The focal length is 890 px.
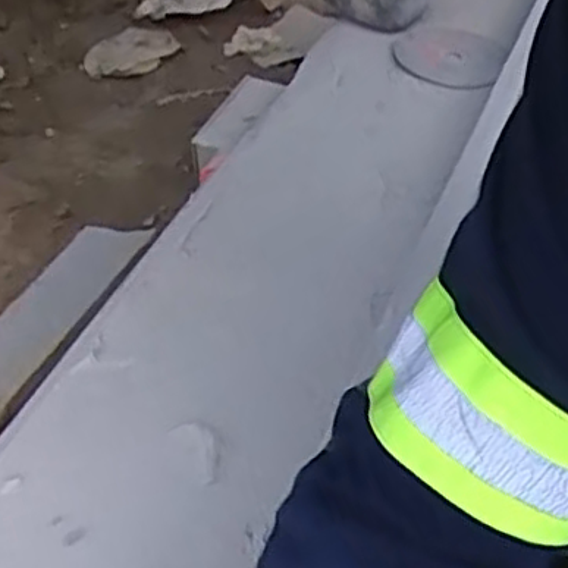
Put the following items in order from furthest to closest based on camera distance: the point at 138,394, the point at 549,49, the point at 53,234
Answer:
the point at 53,234, the point at 138,394, the point at 549,49

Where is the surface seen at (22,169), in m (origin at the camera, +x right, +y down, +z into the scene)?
(-0.268, -0.118, 0.909)

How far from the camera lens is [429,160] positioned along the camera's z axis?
684mm

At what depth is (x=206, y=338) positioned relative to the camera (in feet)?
1.776

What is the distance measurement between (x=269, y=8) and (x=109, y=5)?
8.79 inches

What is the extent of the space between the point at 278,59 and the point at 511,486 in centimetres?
85.8

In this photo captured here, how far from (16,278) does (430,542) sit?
22.79 inches

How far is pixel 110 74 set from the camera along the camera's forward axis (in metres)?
1.039

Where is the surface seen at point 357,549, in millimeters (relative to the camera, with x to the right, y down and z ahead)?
(23, 84, 281)

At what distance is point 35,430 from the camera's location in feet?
1.604

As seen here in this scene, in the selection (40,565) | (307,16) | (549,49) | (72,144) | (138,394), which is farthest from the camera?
(307,16)

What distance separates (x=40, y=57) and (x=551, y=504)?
962 mm

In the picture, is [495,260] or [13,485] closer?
[495,260]

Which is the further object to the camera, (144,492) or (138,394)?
(138,394)

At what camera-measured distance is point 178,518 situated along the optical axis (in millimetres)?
447

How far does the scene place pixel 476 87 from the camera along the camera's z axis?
0.765 meters

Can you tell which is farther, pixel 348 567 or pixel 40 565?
pixel 40 565

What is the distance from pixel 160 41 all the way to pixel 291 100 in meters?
0.390

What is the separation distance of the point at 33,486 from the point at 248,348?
5.78 inches

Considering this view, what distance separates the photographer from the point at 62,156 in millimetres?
928

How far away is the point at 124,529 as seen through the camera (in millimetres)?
445

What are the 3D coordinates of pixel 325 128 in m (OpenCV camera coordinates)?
(0.033, -0.125, 0.709)

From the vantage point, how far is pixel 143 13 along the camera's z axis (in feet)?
3.754
